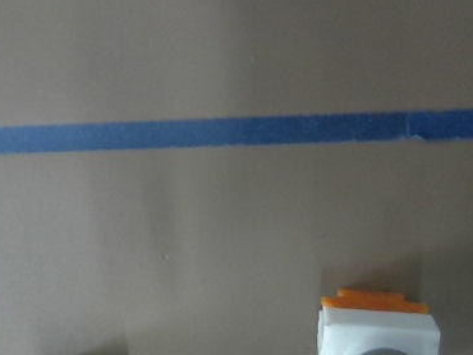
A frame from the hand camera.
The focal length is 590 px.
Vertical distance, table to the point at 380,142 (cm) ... 0.0
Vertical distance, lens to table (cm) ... 21.0
